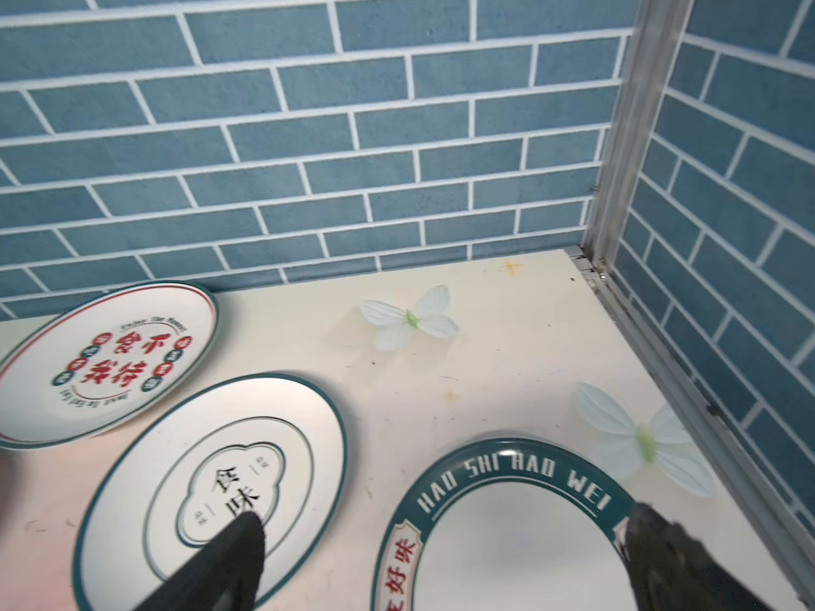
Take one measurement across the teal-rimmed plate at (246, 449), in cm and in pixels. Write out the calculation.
Real size ≈ 18.2 cm
Edges: (86, 512), (343, 479)
Size in pixels = √((343 - 86)² + (512 - 479)²) = 259 px
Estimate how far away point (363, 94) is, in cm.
37.0
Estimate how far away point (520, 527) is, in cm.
25.6
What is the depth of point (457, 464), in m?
0.272
